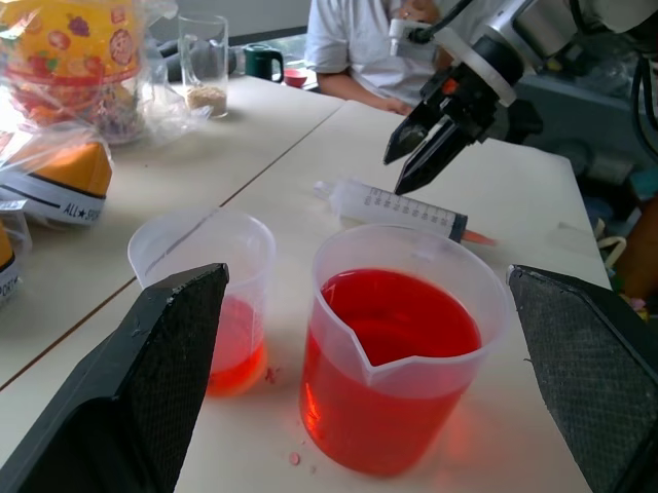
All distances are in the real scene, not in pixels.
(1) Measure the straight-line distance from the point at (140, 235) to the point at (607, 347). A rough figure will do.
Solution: 8 inches
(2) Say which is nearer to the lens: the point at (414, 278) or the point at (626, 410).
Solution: the point at (626, 410)
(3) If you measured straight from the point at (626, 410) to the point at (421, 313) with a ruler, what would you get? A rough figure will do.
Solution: 7 inches
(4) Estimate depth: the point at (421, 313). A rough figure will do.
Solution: 9 inches
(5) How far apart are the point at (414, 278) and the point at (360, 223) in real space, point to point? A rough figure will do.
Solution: 7 inches
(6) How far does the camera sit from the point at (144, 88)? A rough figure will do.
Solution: 19 inches
